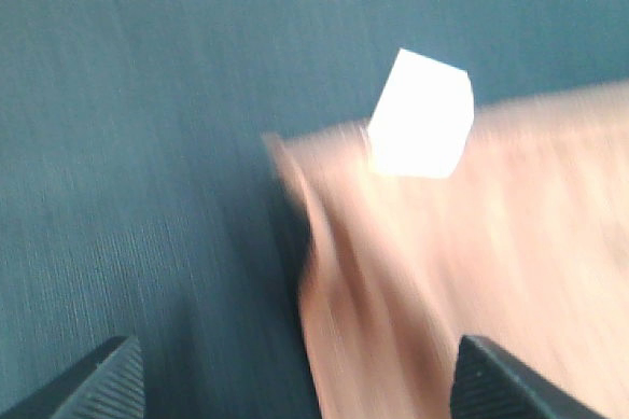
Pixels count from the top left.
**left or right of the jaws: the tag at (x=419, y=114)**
right

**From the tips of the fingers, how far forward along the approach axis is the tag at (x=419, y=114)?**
4.7 in

